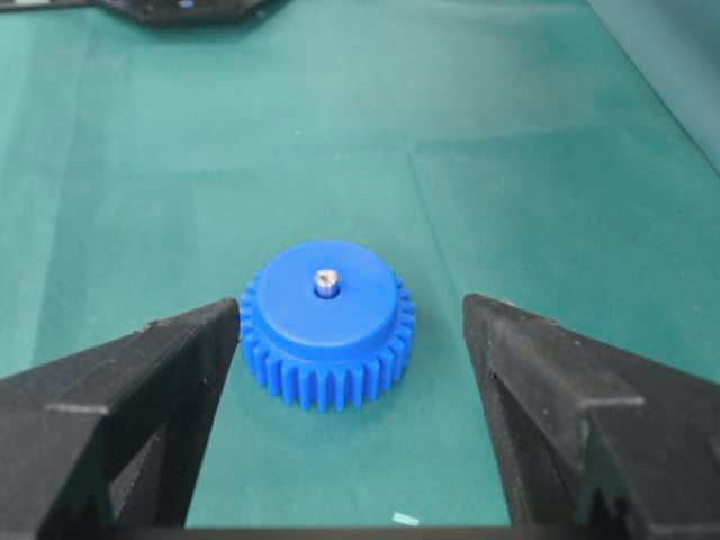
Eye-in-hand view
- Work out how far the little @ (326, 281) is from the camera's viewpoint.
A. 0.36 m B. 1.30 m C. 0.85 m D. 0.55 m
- A
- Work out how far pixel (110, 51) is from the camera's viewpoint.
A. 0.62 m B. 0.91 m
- A
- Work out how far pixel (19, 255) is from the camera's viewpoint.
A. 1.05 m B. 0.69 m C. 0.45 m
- C
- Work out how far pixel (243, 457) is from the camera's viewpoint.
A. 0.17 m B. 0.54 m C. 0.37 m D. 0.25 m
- C
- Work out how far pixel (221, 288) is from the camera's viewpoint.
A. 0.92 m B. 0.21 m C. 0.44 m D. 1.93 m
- C
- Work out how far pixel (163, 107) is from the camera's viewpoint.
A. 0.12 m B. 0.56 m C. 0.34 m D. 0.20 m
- B
